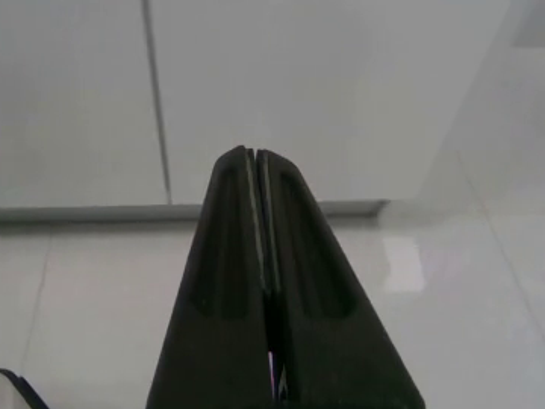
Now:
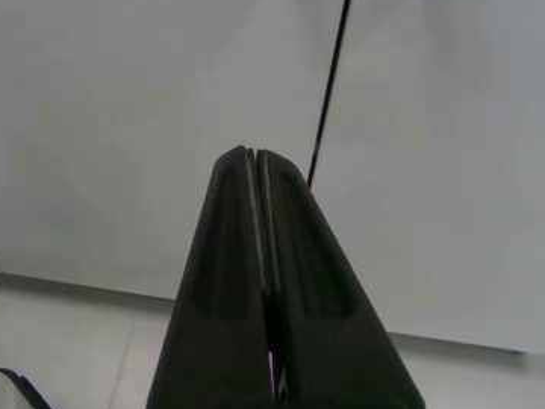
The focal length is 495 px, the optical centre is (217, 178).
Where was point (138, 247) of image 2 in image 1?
[33, 157]
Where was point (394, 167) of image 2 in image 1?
[210, 36]
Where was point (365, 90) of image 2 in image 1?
out of view
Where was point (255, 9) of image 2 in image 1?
out of view
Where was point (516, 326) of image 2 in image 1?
[354, 183]
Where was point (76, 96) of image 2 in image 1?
out of view
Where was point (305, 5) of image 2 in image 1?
out of view
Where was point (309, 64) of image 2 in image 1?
out of view
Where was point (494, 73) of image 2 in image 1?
out of view
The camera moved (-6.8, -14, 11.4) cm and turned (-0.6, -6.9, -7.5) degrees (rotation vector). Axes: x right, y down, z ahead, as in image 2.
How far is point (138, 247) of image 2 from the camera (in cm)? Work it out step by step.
Match in image 1: (33, 157)
Lens distortion: small
Corrected for the turn = (33, 157) rotated by (0.6, 6.9, 7.5) degrees = (102, 133)
Parallax in y = 133 − 247 = -114 px
Pixels from centre = 133 − 178 = -45 px
Depth = (focal length × move down − pixels from centre × move ahead) / parallax = (495 × (-14) − (-45) × 11.4) / (-114) = (-6930 − (-513)) / (-114) = -6417 / (-114) = 56.3 cm
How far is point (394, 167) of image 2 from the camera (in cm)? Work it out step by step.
Match in image 1: (210, 36)
Lens distortion: small
Corrected for the turn = (210, 36) rotated by (0.6, 6.9, 7.5) degrees = (289, 33)
Parallax in y = 33 − 167 = -134 px
Pixels from centre = 33 − 178 = -145 px
Depth = (focal length × move down − pixels from centre × move ahead) / parallax = (495 × (-14) − (-145) × 11.4) / (-134) = (-6930 − (-1653)) / (-134) = -5277 / (-134) = 39.4 cm
